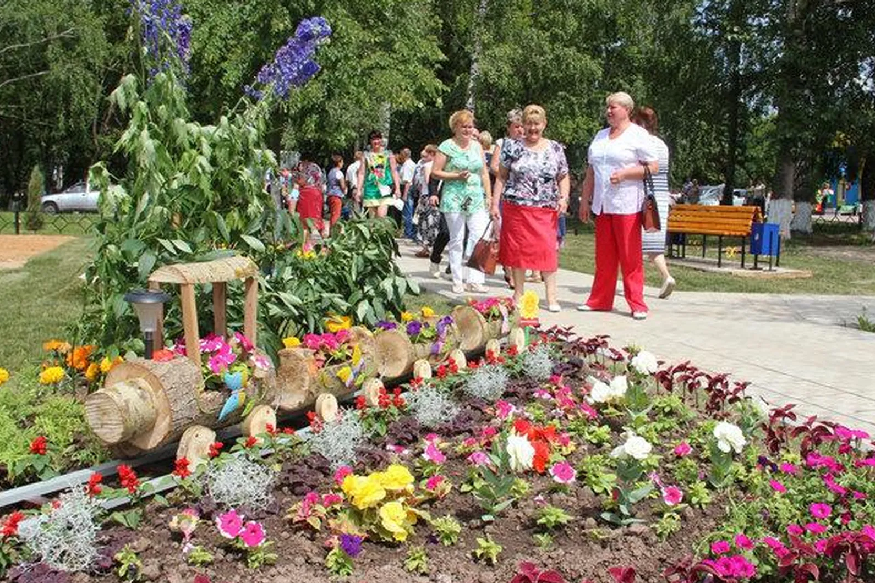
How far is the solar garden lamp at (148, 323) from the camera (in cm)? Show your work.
Endpoints: (127, 292), (151, 358)
Real span ≈ 28.2 cm
Apparent span = √((151 - 127)² + (358 - 292)²) = 70 px
Focal length ≈ 960 px
Depth = focal length × real span / apparent span = 960 × 28.2 / 70 = 386.7 cm
